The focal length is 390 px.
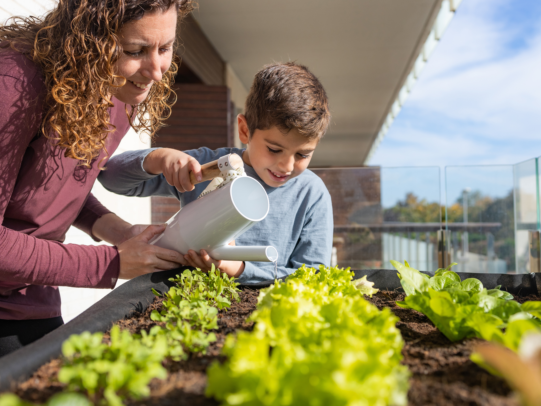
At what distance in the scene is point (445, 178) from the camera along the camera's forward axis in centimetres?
311

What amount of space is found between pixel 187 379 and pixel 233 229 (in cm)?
48

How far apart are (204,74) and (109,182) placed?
375 centimetres

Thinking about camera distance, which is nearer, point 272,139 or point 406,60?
point 272,139

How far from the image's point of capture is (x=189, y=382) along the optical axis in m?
0.44

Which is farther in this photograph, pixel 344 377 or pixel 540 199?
pixel 540 199

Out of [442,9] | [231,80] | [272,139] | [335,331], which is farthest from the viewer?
[231,80]

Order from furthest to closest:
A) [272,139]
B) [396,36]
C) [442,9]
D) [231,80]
[231,80] → [396,36] → [442,9] → [272,139]

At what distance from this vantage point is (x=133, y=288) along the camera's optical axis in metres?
0.85

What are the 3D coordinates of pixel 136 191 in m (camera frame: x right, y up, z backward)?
(-0.46, 0.04, -1.36)

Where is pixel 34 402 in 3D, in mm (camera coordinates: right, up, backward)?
(-240, -203, -405)

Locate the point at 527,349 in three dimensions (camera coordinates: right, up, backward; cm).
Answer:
(22, -13, -34)

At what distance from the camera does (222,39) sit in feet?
16.0

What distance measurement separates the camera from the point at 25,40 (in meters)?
0.89

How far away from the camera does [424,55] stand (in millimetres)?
5279

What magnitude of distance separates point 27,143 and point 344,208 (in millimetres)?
2478

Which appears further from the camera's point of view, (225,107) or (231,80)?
(231,80)

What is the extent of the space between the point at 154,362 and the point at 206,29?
15.5ft

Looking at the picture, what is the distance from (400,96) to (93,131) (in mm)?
7348

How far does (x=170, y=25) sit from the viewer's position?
0.92 meters

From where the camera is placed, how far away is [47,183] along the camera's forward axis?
938 mm

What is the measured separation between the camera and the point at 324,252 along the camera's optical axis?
1315mm

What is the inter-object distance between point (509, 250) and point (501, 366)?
10.6ft
